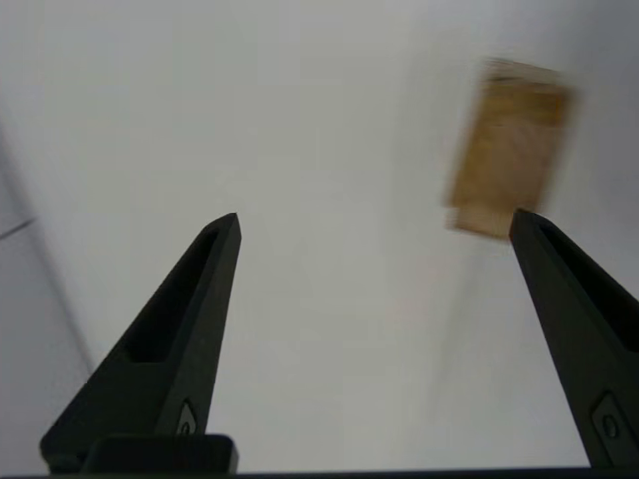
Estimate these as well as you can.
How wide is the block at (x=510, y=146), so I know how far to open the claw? 34 millimeters
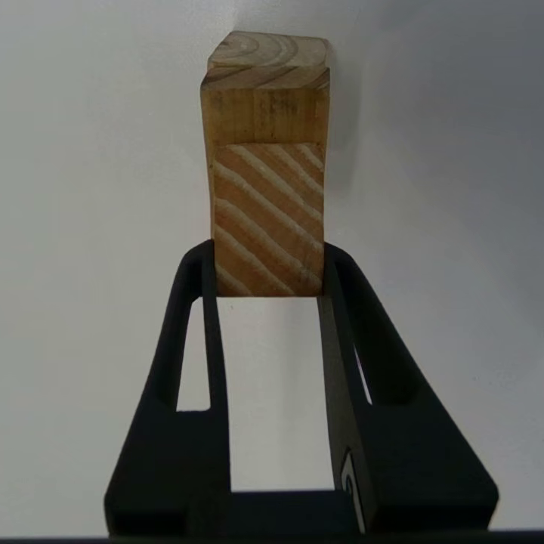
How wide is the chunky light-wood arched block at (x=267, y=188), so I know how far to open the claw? 24 millimeters
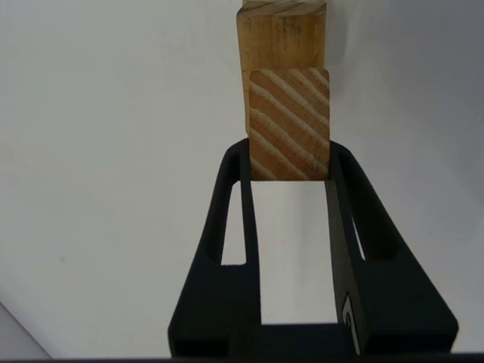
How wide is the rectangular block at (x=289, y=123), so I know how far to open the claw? 24 millimeters
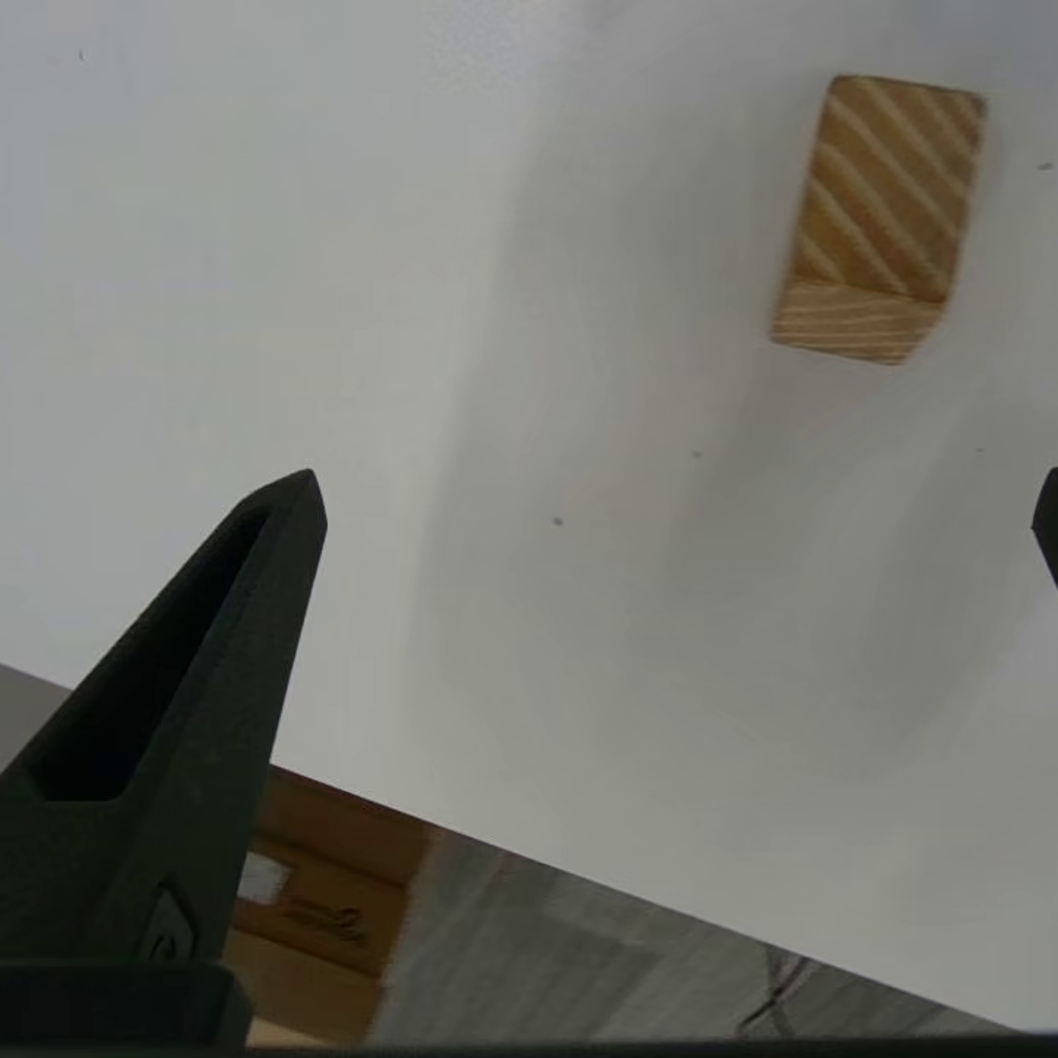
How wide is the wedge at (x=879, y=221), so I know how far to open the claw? 26 millimeters
